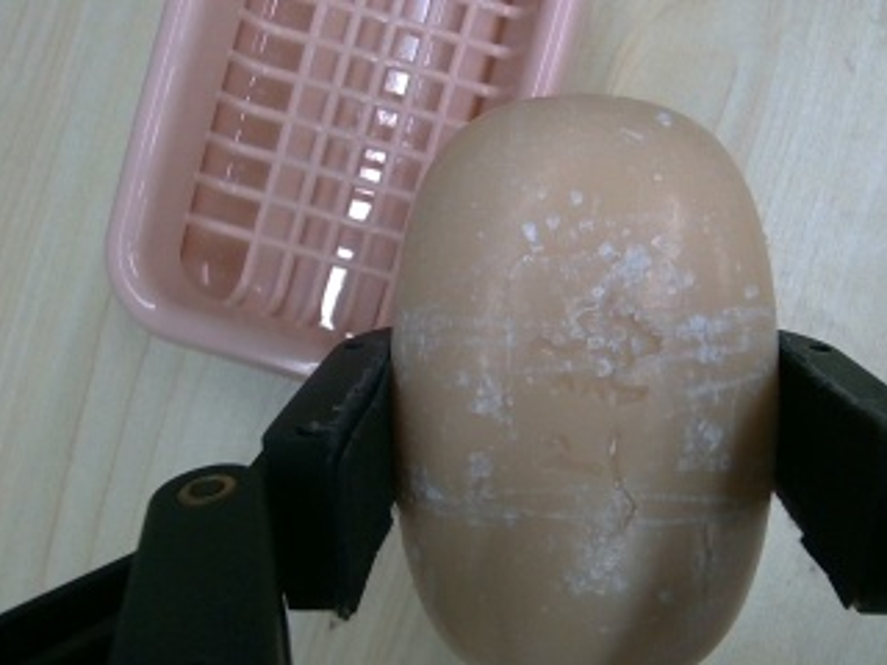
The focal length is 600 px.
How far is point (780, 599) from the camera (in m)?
0.163
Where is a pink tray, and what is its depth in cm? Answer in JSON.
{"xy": [311, 92], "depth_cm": 14.6}
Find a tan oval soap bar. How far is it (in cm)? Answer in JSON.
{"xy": [586, 325], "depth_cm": 7.4}
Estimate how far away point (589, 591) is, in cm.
7.6
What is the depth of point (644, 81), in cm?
15.8
